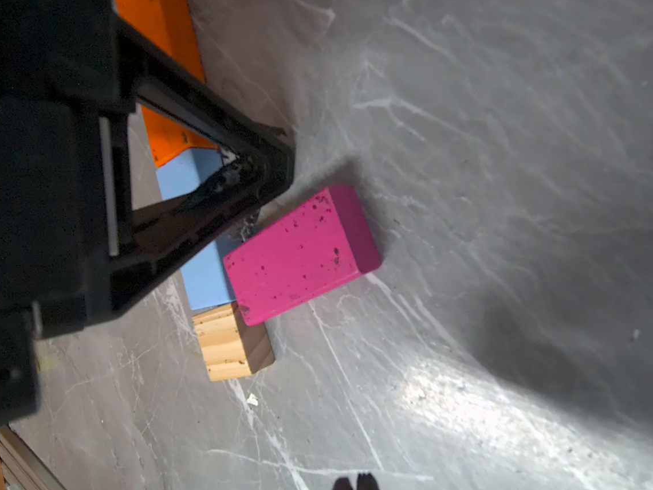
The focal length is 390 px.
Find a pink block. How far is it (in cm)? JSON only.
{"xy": [309, 254], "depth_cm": 13.0}
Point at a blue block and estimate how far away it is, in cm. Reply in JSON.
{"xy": [191, 168], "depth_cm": 15.6}
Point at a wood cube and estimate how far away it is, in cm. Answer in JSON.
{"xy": [237, 352], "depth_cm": 16.1}
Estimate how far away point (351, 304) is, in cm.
14.2
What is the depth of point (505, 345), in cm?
11.4
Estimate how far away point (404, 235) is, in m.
0.126
